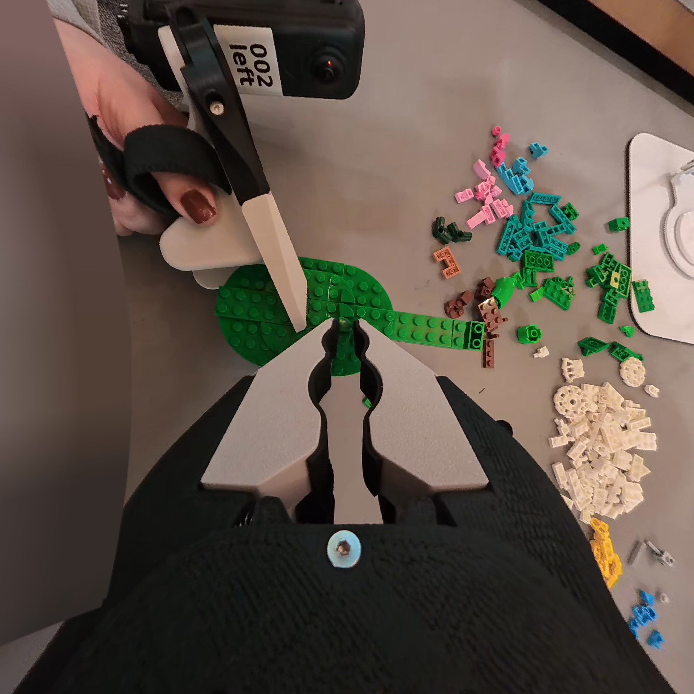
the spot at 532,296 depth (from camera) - 26.1 centimetres.
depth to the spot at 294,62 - 16.7 centimetres.
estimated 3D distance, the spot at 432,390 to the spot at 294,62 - 20.0 centimetres.
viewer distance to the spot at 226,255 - 14.1 centimetres.
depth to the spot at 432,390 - 9.0 centimetres.
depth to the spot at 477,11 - 28.5 centimetres.
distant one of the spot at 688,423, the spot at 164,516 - The spot at 688,423.
